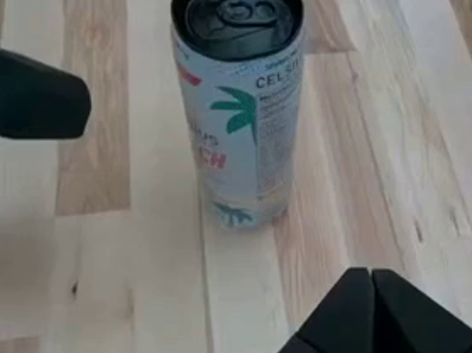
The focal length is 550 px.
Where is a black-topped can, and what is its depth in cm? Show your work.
Pixel: (236, 7)
Edges: (183, 96), (298, 96)
Size in pixels = 298 − 183 = 115 px
True size ≈ 5.1 cm
Distance = focal length × true size / size in pixels = 550 × 5.1 / 115 = 24.4 cm
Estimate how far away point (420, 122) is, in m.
0.401
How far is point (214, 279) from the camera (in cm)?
33.4
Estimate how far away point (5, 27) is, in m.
0.408
